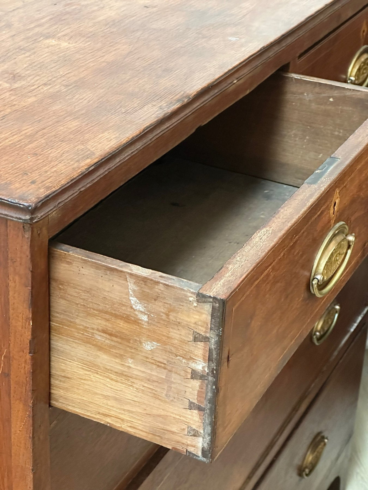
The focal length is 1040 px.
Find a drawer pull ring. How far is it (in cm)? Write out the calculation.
Location: (331, 259)
Endpoints: (316, 295), (346, 223)
Size in pixels = √((346 - 316)² + (295 - 223)²) = 78 px
Physical size ≈ 7.5 cm
Depth = focal length · physical size / size in pixels = 1040 · 7.5 / 78 = 100.0 cm
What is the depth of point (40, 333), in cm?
85.7
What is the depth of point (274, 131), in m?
1.257
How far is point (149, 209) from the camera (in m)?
1.235
